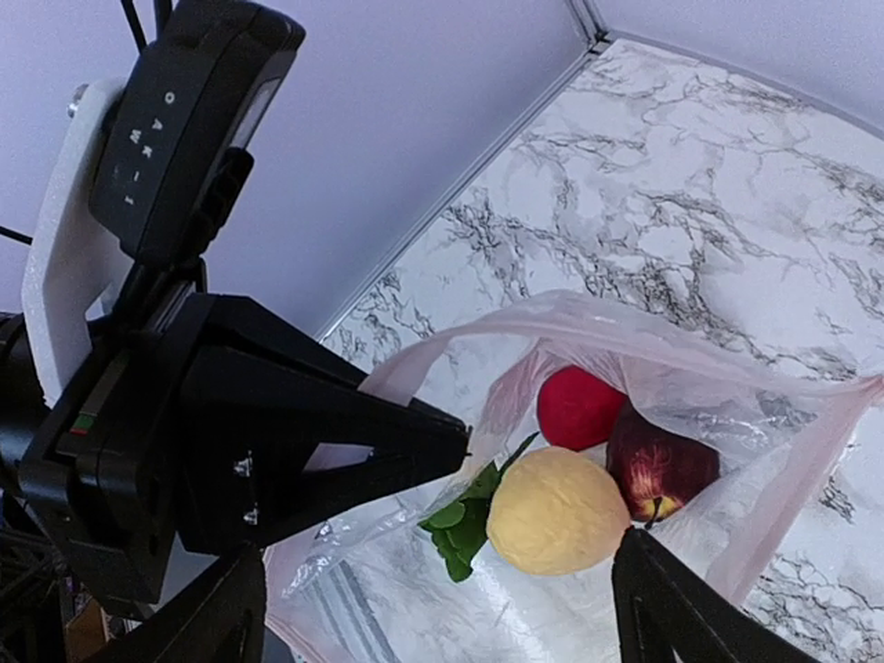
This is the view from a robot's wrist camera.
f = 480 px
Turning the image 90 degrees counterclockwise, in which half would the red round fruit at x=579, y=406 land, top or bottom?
Top.
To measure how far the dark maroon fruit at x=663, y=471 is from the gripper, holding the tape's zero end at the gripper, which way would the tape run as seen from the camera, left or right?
Right.
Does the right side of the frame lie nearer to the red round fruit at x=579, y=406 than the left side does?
Yes.
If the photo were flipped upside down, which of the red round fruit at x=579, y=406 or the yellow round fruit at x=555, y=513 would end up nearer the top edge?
The yellow round fruit.
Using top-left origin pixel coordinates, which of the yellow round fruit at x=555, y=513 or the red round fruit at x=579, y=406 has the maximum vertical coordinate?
The yellow round fruit.
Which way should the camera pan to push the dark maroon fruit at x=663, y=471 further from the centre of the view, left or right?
Left.
